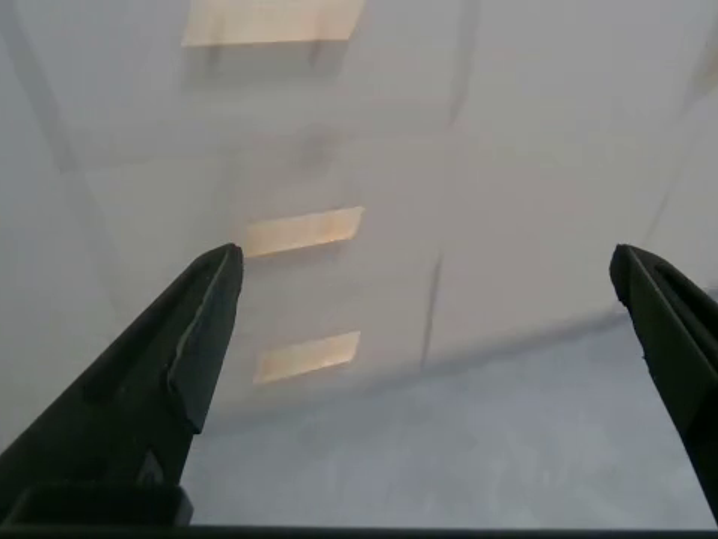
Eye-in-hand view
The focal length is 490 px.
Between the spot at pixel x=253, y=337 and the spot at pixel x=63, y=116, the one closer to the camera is the spot at pixel x=63, y=116.
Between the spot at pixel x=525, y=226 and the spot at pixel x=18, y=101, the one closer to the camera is the spot at pixel x=18, y=101.
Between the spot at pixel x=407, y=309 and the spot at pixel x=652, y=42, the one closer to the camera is the spot at pixel x=652, y=42.
